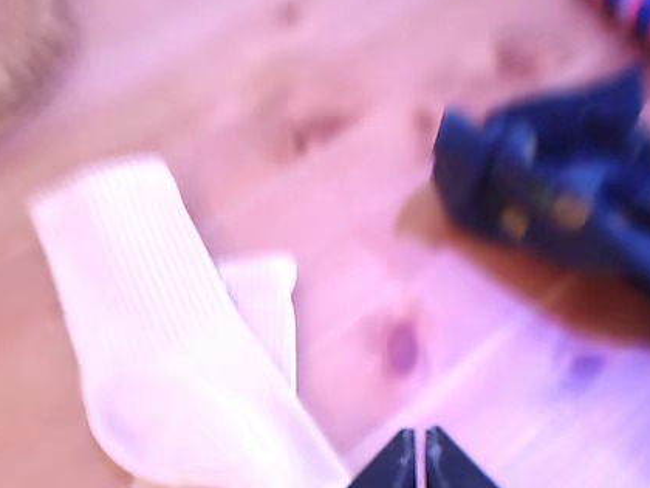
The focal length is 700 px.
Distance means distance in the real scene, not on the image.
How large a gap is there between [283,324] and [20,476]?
0.127 metres

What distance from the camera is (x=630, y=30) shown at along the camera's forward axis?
15.94 inches

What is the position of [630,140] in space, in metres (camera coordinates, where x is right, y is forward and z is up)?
(0.146, 0.329, 0.050)

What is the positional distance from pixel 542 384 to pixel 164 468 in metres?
0.164

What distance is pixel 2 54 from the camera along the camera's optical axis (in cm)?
39.3

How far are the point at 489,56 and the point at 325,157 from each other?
115mm

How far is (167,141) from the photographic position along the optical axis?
1.288 ft

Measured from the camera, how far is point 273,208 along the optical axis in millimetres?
365

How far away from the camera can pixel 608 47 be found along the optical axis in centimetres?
39.9

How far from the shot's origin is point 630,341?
0.309 meters

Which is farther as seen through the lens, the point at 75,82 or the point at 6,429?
the point at 75,82

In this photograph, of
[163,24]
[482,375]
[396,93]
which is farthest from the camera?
[163,24]

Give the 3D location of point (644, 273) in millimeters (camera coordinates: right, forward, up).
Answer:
(131, 278, -12)

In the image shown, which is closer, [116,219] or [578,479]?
[578,479]

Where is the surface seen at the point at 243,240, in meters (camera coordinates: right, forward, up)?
(-0.040, 0.357, 0.001)

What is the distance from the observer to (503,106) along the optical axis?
0.385m

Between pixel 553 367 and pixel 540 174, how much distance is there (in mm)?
89

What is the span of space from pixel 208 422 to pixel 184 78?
0.715ft

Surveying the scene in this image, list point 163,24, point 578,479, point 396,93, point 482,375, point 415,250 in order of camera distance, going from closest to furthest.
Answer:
point 578,479 < point 482,375 < point 415,250 < point 396,93 < point 163,24

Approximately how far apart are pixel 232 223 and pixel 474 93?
15.2cm

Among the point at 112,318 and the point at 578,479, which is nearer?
the point at 578,479

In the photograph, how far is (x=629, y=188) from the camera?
0.297m

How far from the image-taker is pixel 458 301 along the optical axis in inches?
12.90
